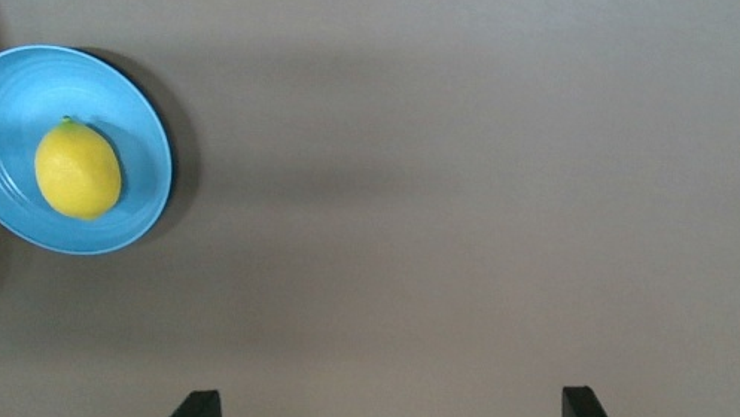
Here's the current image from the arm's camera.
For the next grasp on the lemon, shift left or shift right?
Left for the lemon.
